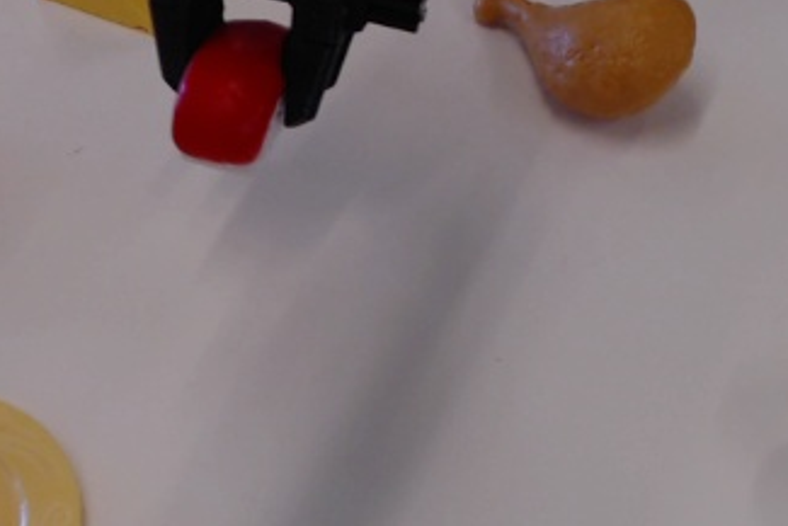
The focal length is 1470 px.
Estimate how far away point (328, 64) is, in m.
0.432
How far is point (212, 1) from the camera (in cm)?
45.8
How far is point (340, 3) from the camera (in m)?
0.416
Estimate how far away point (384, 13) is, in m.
0.424
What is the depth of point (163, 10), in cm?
44.3
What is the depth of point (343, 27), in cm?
42.3
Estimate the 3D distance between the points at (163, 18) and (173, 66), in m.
0.018
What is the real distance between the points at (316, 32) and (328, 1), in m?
0.012
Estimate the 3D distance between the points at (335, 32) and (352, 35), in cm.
2.9
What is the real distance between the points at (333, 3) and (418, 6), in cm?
2.4
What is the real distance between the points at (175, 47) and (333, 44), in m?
0.052
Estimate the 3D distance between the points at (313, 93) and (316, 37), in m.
0.020
